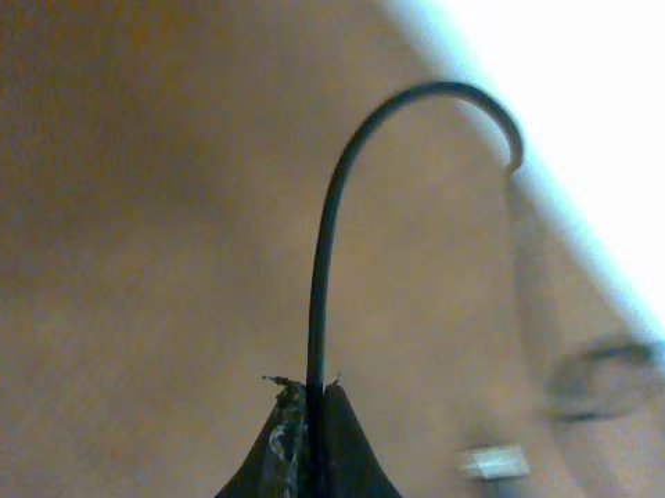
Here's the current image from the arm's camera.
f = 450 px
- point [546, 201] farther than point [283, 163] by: 5.9 cm.
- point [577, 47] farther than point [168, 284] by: 3.5 cm.
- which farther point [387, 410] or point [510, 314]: Point [510, 314].
